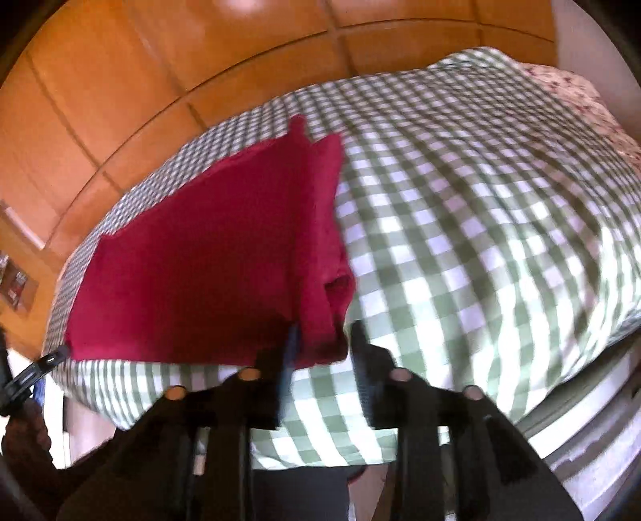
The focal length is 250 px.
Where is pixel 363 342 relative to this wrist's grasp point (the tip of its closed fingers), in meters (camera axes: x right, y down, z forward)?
(0.017, -0.004, -0.028)

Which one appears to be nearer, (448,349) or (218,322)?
(448,349)

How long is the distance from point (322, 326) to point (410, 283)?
64 mm

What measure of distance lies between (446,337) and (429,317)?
0.017 m

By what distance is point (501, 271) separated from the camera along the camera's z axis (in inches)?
5.20

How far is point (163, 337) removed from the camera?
172mm

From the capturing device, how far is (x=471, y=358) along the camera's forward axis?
12.1cm

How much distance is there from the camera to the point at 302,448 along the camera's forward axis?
0.140m

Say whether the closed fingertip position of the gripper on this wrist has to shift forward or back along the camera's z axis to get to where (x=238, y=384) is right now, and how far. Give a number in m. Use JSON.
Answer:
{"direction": "back", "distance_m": 0.057}

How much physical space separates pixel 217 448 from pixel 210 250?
0.180m

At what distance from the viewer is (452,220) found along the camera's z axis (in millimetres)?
168

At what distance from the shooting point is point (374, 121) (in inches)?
11.68

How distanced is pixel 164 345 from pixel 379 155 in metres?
0.274

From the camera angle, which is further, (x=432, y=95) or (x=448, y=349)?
(x=432, y=95)

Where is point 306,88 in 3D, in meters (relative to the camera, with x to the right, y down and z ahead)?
(-0.031, -0.386, 0.433)

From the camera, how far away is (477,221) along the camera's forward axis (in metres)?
0.155

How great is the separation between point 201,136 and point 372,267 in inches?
22.94

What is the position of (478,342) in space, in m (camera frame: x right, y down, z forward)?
(0.096, 0.046, 0.123)

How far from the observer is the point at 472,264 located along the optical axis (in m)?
0.144

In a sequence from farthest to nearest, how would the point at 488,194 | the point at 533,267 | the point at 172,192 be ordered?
the point at 172,192
the point at 488,194
the point at 533,267

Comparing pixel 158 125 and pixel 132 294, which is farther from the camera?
pixel 158 125

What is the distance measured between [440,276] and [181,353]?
0.198m

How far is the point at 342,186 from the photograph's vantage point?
8.45 inches

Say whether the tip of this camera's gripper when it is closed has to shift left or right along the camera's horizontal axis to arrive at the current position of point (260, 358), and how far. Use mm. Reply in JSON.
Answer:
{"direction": "left", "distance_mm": 24}

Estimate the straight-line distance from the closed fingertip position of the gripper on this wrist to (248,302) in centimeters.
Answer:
6.4

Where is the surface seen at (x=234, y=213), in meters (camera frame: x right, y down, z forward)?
(-0.079, -0.049, 0.211)

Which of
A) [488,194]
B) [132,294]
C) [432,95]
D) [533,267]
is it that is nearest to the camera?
[533,267]
